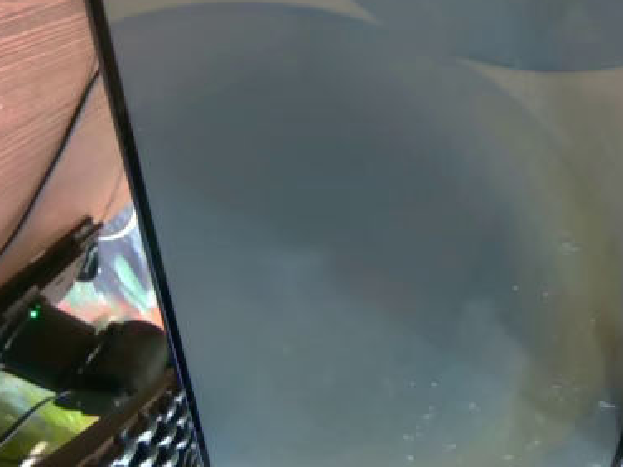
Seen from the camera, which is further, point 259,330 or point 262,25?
point 259,330

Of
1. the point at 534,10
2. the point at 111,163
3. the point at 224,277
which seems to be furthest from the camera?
the point at 111,163

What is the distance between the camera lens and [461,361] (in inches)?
3.28

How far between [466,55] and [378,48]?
0.01m

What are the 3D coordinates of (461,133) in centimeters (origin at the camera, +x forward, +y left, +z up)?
(6.7, -1.9, 1.3)

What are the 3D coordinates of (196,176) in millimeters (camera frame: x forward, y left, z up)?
(73, 15, 8)

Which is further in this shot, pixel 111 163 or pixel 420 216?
pixel 111 163

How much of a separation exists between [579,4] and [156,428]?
8.3cm

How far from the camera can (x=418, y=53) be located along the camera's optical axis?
6.3 cm

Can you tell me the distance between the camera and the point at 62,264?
57.3cm

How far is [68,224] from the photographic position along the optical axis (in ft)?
1.97

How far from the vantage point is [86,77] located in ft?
1.42

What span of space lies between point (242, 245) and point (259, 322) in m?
0.01

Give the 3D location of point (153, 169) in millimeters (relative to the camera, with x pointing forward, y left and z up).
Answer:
(73, 20, 8)

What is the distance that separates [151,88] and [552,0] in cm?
4.9

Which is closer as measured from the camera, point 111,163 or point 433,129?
point 433,129

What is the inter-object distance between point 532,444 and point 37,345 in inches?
19.65

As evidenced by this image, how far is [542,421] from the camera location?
8.7 centimetres

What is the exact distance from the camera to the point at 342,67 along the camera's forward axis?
65 millimetres

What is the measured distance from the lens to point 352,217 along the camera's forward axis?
0.07 m

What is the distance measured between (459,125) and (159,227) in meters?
0.04

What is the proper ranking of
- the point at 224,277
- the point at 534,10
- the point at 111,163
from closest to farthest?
the point at 534,10
the point at 224,277
the point at 111,163

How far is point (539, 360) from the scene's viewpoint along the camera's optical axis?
0.267 ft
